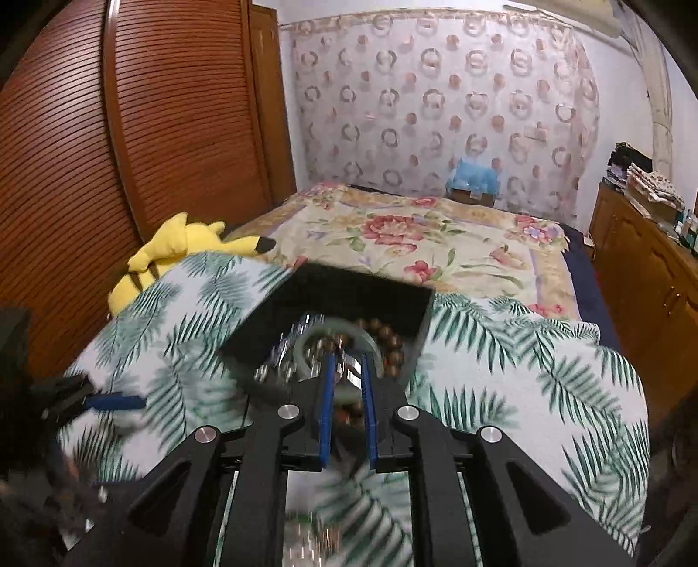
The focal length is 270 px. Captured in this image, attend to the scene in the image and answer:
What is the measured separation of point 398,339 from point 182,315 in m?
0.265

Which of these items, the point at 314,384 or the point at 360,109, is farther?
the point at 360,109

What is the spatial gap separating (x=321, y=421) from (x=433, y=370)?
159mm

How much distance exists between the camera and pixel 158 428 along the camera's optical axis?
0.178 m

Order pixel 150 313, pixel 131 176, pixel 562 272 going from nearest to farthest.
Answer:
pixel 150 313 < pixel 131 176 < pixel 562 272

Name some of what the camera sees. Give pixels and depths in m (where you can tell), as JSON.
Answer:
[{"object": "bangle", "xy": [344, 331]}, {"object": "floral bed", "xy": [415, 235], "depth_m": 0.999}, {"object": "yellow plush toy", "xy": [174, 248], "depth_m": 0.592}, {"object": "box", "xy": [331, 300], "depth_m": 0.260}]

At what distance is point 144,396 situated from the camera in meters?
0.204

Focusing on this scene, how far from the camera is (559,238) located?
0.907m

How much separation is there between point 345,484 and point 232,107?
1.331 metres

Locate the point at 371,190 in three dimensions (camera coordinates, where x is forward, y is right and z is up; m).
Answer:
(1.402, 0.127, 0.572)

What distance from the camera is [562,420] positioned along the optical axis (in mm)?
150

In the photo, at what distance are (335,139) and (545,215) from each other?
1.703 m

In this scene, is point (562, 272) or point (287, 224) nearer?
point (562, 272)

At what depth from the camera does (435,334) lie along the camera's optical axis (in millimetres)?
243

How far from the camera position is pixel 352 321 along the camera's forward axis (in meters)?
0.260

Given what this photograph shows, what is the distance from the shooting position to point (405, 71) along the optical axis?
1350 mm

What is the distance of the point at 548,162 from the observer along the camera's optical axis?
1.272 m

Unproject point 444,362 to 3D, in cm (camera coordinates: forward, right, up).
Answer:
(21.8, 8.4, -5.9)
